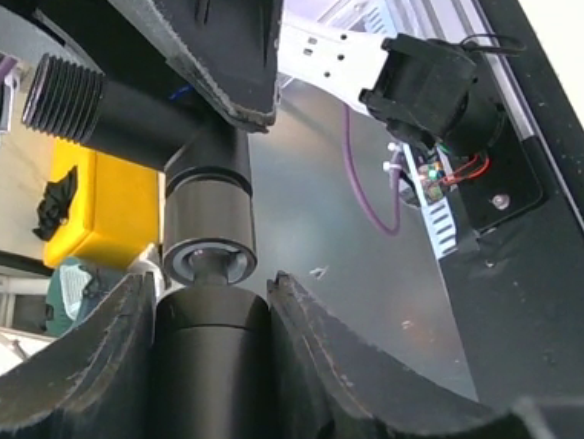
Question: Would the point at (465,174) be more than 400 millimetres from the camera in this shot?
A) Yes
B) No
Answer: A

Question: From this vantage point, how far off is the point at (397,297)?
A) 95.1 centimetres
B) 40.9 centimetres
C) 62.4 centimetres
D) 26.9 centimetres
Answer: C

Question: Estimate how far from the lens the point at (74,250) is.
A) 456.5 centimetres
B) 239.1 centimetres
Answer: B

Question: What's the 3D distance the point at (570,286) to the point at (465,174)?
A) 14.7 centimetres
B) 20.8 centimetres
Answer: A

